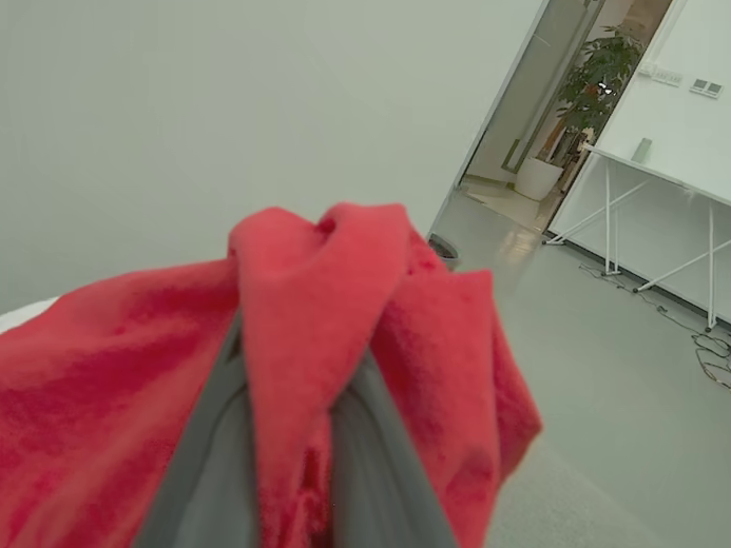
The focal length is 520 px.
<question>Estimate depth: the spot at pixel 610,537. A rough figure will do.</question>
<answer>50 centimeters.</answer>
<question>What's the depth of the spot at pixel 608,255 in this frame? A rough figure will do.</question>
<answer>359 centimeters.</answer>
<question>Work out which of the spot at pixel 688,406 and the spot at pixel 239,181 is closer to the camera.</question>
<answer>The spot at pixel 239,181.</answer>
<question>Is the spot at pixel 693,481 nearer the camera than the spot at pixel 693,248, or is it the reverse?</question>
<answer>The spot at pixel 693,481.</answer>
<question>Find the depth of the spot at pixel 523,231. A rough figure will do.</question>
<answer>378 centimeters.</answer>
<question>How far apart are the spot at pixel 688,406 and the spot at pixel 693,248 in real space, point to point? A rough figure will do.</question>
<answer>155 centimeters.</answer>
